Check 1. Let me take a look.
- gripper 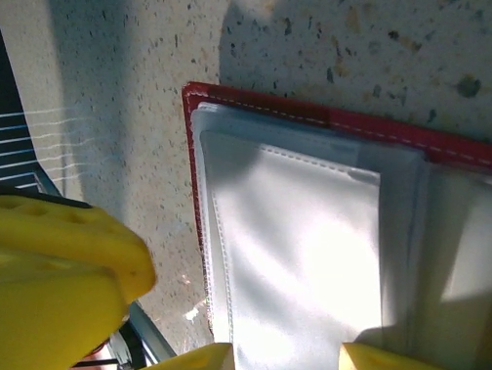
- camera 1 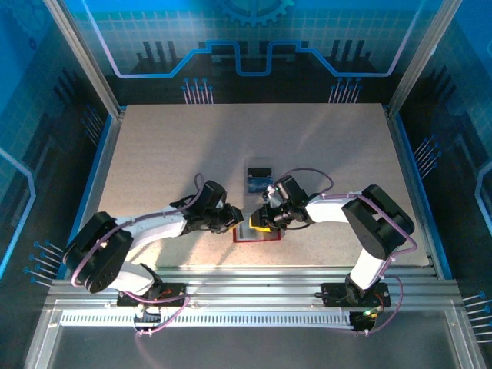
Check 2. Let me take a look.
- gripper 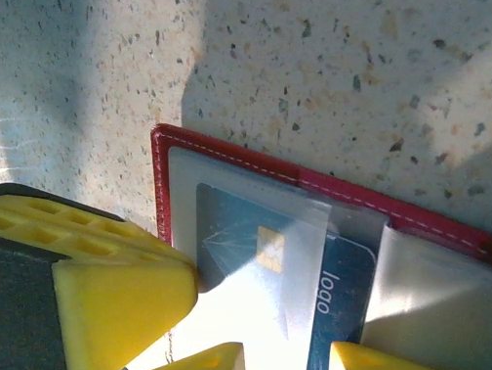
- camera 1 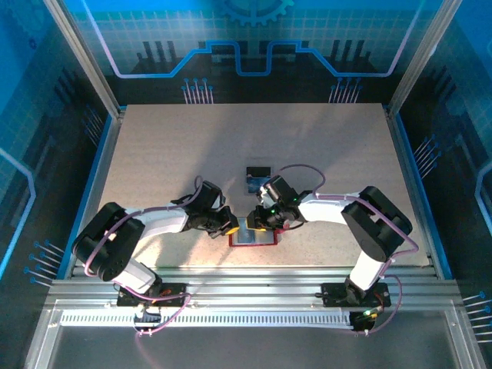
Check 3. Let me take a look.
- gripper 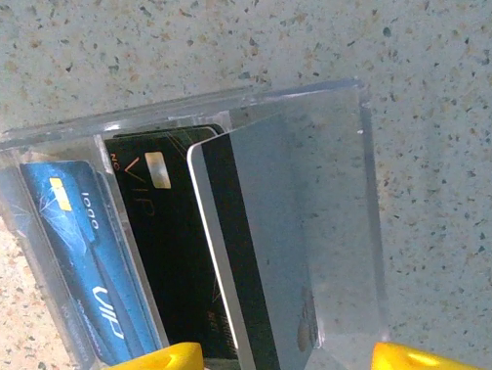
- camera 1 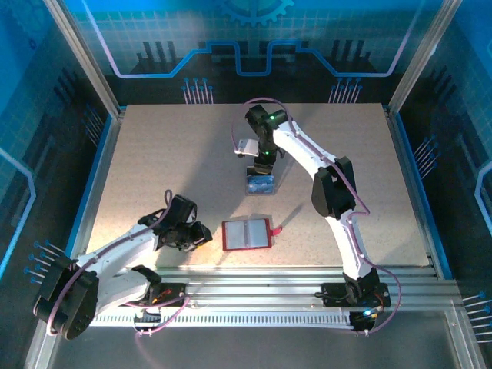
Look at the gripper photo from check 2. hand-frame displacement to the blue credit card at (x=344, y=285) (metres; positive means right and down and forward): +0.01, -0.02, +0.00
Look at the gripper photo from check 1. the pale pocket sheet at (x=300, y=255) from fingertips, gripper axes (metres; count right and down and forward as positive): +0.00, -0.02, +0.01
